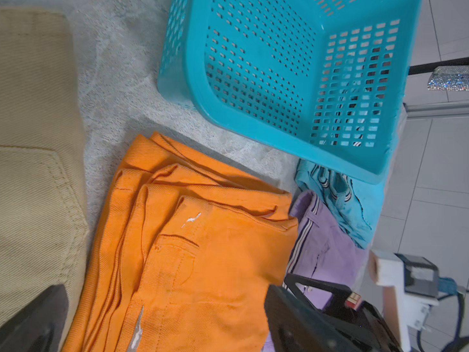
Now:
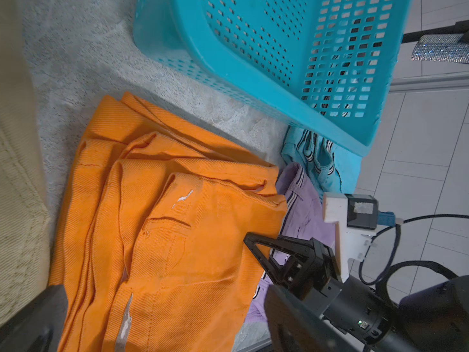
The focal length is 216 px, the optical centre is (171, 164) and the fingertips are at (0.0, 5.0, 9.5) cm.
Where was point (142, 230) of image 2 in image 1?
[155, 245]
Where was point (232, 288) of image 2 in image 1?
[242, 313]
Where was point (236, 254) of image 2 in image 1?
[247, 278]
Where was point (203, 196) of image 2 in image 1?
[212, 219]
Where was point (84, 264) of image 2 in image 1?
[113, 272]
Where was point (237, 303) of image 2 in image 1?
[251, 327]
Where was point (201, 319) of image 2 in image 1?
[205, 337]
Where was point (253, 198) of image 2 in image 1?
[262, 223]
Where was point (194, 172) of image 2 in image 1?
[206, 198]
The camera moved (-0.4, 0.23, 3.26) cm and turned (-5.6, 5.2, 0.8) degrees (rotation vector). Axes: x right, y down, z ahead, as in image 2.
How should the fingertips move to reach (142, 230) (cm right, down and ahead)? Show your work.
Same point in image 1: (155, 245)
Lens distortion: small
Corrected for the turn = (155, 245) rotated by (5.6, -5.2, -0.8) degrees = (137, 223)
Parallax in y = 223 − 230 = -7 px, too small to triangulate
Depth ≈ 18.8 cm
Right of the camera ≈ -2.5 cm
Down from the camera ≈ 5.4 cm
From the fingertips = (right, down, depth) − fingertips = (-2.5, 5.4, 18.8) − (0.0, 5.0, 9.5) = (-2.5, 0.4, 9.3) cm
Is that point where the fingertips would close? no
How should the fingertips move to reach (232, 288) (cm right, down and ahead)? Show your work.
Same point in image 1: (242, 313)
Lens distortion: small, but non-square pixels can throw off triangulation
Depth ≈ 28.3 cm
Right of the camera ≈ 8.1 cm
Down from the camera ≈ 15.3 cm
From the fingertips = (right, down, depth) − fingertips = (8.1, 15.3, 28.3) − (0.0, 5.0, 9.5) = (8.1, 10.3, 18.8) cm
Is that point where the fingertips would close? no
